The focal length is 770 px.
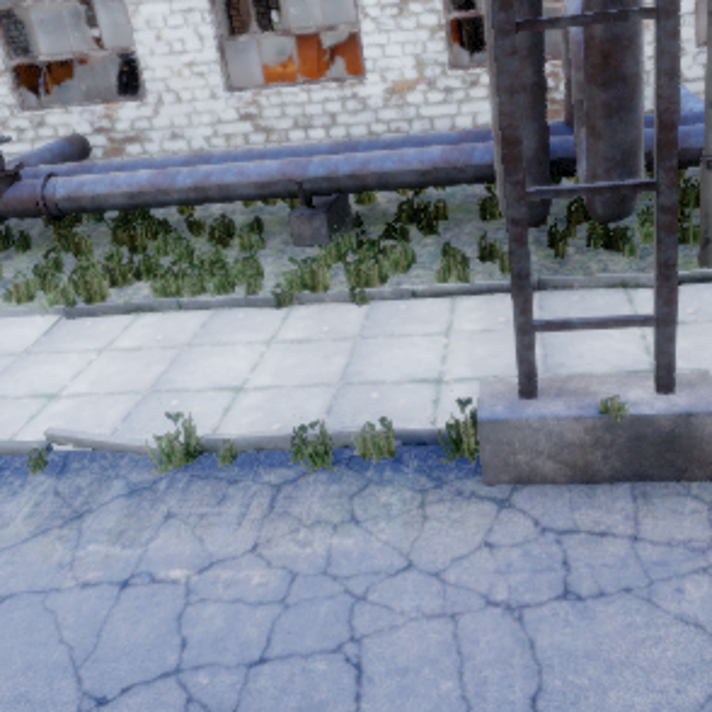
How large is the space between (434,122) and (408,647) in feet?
38.6

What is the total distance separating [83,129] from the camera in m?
16.1

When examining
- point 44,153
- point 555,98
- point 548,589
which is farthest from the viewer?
point 44,153

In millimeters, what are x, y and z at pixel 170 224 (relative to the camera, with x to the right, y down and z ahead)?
(-3192, -2384, 13723)

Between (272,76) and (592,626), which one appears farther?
(272,76)

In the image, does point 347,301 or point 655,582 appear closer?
point 655,582

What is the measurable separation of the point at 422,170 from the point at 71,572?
6980 mm

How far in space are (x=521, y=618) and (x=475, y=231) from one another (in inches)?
287

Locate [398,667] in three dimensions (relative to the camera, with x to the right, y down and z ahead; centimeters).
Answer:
(27, 174, 467)

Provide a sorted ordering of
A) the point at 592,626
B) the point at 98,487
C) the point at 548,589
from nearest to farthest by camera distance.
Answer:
the point at 592,626, the point at 548,589, the point at 98,487

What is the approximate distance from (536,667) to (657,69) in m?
3.61

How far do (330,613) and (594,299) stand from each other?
5.01 metres

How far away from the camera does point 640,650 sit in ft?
14.6

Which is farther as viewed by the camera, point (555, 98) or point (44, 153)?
point (44, 153)

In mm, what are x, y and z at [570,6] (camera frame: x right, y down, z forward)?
(2725, -4446, 9167)

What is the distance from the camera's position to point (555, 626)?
186 inches

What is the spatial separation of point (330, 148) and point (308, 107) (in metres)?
3.55

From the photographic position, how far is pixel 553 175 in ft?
34.2

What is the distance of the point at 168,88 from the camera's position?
15361 mm

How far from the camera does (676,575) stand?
16.0 ft

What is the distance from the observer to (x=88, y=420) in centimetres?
783

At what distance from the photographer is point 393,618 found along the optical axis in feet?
16.3

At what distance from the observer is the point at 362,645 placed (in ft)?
15.9
